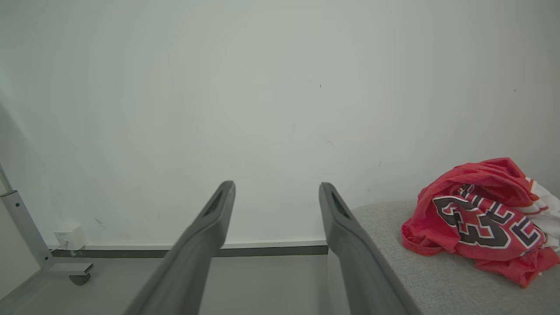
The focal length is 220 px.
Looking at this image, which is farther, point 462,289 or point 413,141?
point 413,141

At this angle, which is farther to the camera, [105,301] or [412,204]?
[105,301]

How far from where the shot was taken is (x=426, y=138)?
631 mm

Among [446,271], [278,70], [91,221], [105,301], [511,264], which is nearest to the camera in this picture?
[511,264]

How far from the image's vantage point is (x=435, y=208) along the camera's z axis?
0.284m

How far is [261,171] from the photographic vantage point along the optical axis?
28.04 inches

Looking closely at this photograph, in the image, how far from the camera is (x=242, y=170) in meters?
0.716

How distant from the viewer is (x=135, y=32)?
589 millimetres

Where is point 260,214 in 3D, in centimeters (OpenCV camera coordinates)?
(-6.6, 14.5, 77.4)

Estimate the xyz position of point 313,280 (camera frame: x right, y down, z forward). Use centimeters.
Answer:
(11.9, 35.6, 70.9)

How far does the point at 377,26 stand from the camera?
540 mm

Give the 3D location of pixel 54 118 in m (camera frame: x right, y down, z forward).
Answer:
(-0.772, -0.194, 0.698)

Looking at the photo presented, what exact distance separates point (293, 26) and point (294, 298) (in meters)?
0.788

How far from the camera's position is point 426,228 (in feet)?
0.968

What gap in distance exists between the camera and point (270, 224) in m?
0.787

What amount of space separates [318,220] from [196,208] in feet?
1.471

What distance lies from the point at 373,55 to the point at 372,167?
12.75 inches

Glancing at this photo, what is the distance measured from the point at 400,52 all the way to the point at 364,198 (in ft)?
1.456

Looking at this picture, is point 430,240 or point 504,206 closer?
point 504,206

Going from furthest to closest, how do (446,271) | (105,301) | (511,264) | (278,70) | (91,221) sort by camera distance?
(91,221)
(105,301)
(278,70)
(446,271)
(511,264)

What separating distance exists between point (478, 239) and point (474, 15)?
61.4 cm

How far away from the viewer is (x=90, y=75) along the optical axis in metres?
0.639

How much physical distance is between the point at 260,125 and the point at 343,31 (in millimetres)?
338
